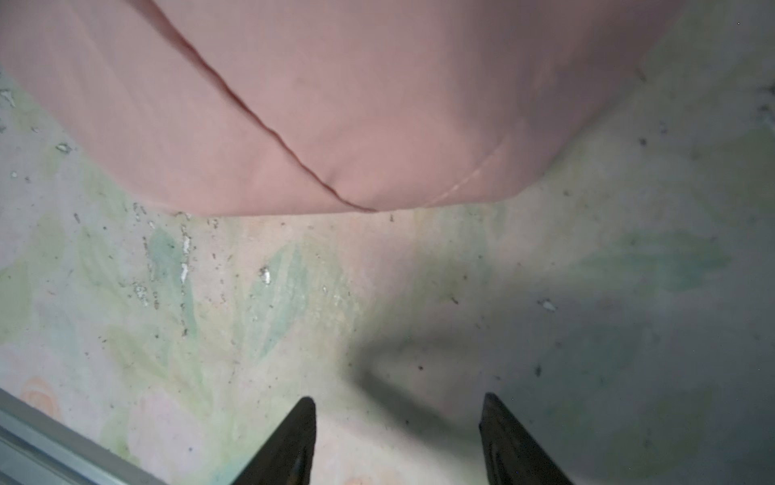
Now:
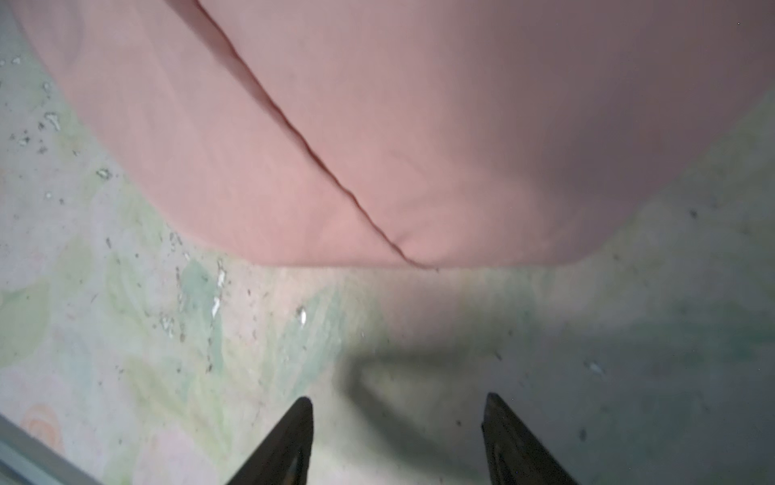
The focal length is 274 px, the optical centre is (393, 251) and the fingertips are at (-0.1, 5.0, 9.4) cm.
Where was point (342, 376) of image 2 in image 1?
[308, 330]
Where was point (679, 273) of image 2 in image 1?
[628, 205]
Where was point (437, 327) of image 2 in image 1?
[395, 277]
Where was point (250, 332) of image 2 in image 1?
[218, 294]
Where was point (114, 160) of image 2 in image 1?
[65, 130]
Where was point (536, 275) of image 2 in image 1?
[488, 218]
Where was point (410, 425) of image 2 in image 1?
[375, 372]
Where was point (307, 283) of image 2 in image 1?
[268, 243]
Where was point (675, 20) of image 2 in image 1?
out of view
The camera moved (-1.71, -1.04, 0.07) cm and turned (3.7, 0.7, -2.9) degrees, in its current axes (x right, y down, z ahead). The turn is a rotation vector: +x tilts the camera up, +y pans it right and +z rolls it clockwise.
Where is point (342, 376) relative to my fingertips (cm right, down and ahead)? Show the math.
Same point in image 1: (308, 330)
Lens distortion: small
With the camera's turn undone = (308, 330) rotated by (-3.7, -0.7, 2.9) degrees = (298, 345)
Parallax in x = 298 − 342 = -44 px
Pixels from centre = 298 − 393 = -95 px
Depth = (focal length × move right − pixels from centre × move ahead) ÷ parallax = (274 × (-1.71) − (-95) × 0.07) ÷ (-44) = (-468.54 − (-6.65)) ÷ (-44) = -461.89 ÷ (-44) = 10.5 cm
Right of the camera ≈ -2.0 cm
Down from the camera ≈ 4.5 cm
From the fingertips = (right, down, depth) − fingertips = (-2.0, 4.5, 10.5) − (-0.1, 5.0, 9.4) = (-1.9, -0.5, 1.1) cm
Between the fingers? maybe
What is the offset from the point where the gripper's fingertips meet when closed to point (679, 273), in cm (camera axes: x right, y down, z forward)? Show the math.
Same point in image 1: (628, 205)
Lens distortion: small
With the camera's turn undone = (628, 205) rotated by (-3.7, -0.7, 2.9) degrees = (622, 235)
Parallax in x = 622 − 679 = -57 px
Pixels from centre = 622 − 393 = 229 px
Depth = (focal length × move right − pixels from centre × move ahead) ÷ parallax = (274 × (-1.71) − 229 × 0.07) ÷ (-57) = (-468.54 − 16.03) ÷ (-57) = -484.57 ÷ (-57) = 8.5 cm
Right of the camera = (x − centre x) × depth ÷ focal length = (679 − 393) × 8.5 ÷ 274 = 8.9 cm
Down from the camera = (y − centre y) × depth ÷ focal length = (273 − 251) × 8.5 ÷ 274 = 0.7 cm
From the fingertips = (right, down, depth) − fingertips = (8.9, 0.7, 8.5) − (-0.1, 5.0, 9.4) = (9.0, -4.3, -0.9) cm
Between the fingers? no
